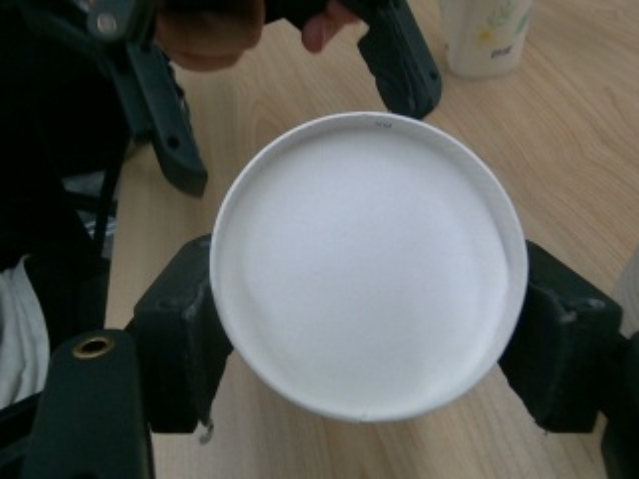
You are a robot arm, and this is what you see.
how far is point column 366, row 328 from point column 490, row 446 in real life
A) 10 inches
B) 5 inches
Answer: B) 5 inches
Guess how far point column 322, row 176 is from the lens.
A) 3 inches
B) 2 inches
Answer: A) 3 inches
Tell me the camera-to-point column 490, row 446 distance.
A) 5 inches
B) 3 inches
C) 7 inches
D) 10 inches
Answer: C) 7 inches
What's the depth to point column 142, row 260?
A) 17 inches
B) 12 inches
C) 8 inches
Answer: B) 12 inches
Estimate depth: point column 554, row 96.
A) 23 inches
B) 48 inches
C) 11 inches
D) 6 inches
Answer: C) 11 inches
